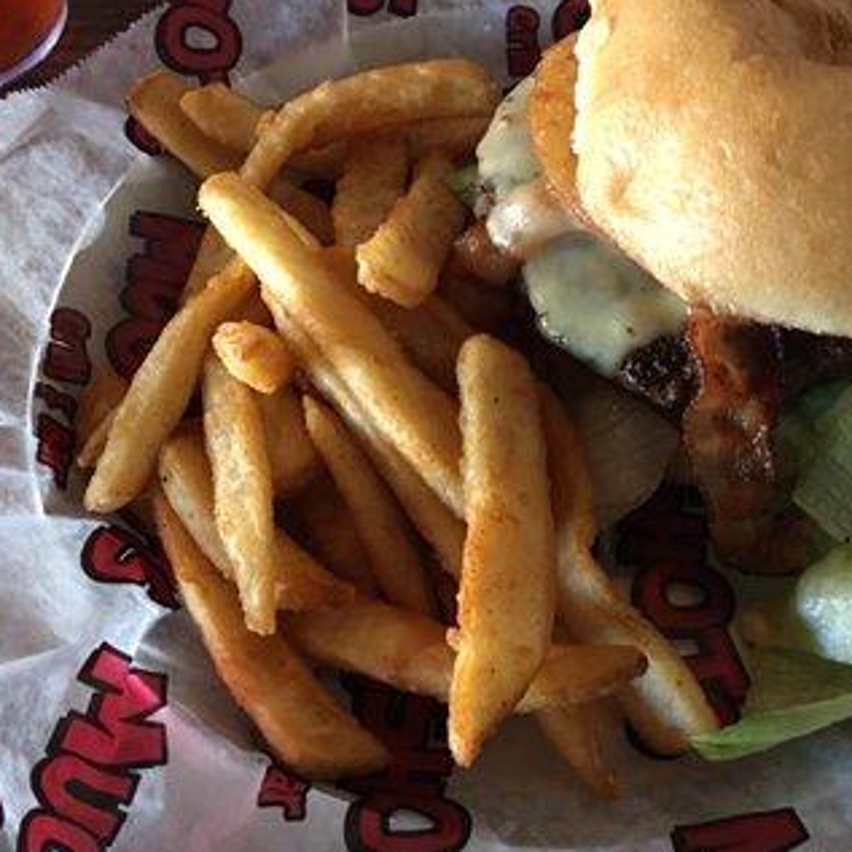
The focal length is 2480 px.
730 millimetres — is the burger closer than that to the camera?
A. No B. Yes
Answer: B
I want to know how far point (55, 361) is from the burger seen at (767, 184).
A. 179 millimetres B. 251 millimetres
Answer: A
Depth to point (837, 272), please.
A. 524 millimetres B. 284 millimetres C. 966 millimetres D. 1780 millimetres
Answer: A
Calculate the distance from point (251, 692) to the single french fry seen at (498, 546).
A. 40 millimetres B. 92 millimetres C. 61 millimetres D. 138 millimetres
Answer: C
distance camera the single french fry seen at (498, 546)
A. 511 millimetres B. 290 millimetres
Answer: A
what depth is point (55, 361) at
A. 845 millimetres B. 587 millimetres
Answer: B
how far away is point (162, 681) from the camera in this shot
A. 271 millimetres B. 525 millimetres C. 140 millimetres
Answer: B
Length of the straight line joining point (837, 272) and point (162, 681)?
A. 167 millimetres B. 243 millimetres
Answer: A
